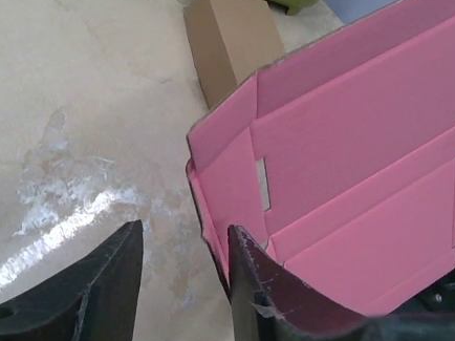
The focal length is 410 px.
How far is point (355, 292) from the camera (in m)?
0.247
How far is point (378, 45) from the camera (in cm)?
15.3
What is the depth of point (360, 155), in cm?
19.1
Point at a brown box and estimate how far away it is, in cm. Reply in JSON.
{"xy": [232, 29], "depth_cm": 44.9}
